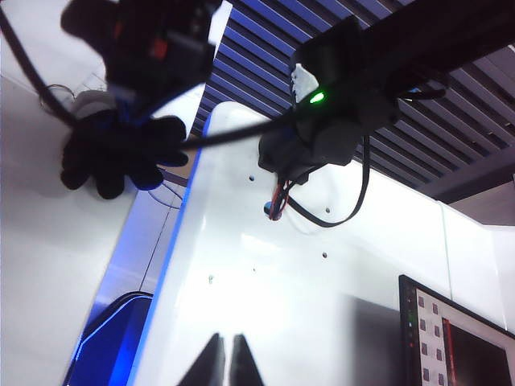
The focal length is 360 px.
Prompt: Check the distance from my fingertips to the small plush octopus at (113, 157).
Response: around 21 centimetres

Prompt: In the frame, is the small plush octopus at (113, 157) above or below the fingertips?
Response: above

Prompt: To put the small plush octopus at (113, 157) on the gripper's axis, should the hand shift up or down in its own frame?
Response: down

